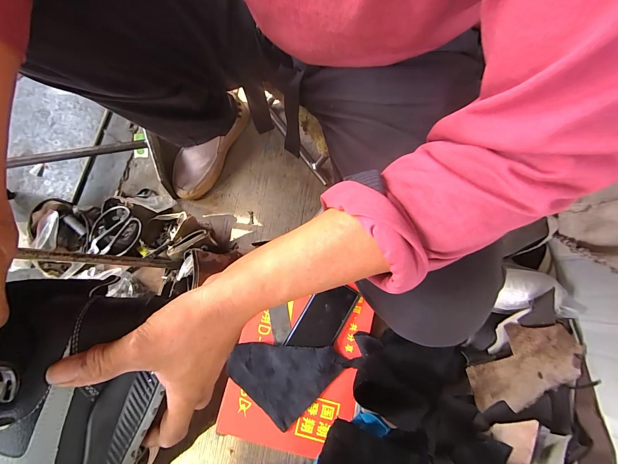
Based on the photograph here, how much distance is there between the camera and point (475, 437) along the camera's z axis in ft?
1.36

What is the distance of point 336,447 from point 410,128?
1.427 feet

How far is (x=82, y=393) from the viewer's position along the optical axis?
213mm

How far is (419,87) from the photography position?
11.08 inches

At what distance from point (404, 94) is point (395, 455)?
452mm

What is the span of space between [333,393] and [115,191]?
0.64 metres

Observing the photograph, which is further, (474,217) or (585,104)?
(474,217)

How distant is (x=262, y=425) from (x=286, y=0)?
0.56 metres

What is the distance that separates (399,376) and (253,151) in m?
0.55

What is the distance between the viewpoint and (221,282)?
0.21 m

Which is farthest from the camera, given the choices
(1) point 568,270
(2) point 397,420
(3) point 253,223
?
(3) point 253,223

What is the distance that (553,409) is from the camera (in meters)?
0.44

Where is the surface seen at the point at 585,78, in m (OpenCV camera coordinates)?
(0.125, -0.069, 0.133)

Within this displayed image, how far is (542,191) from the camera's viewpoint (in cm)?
16.8

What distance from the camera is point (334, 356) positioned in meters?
0.49

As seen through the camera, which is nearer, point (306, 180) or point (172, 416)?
point (172, 416)

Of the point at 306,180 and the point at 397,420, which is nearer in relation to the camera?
the point at 397,420

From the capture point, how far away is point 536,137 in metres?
0.15

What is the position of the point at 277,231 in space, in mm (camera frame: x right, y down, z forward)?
(-71, -2, 663)

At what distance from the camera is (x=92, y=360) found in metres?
0.20

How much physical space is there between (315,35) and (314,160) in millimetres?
435

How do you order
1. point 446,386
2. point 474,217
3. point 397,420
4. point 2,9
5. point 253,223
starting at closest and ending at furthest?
point 474,217, point 2,9, point 397,420, point 446,386, point 253,223

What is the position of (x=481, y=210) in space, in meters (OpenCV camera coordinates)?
(0.107, -0.013, 0.183)
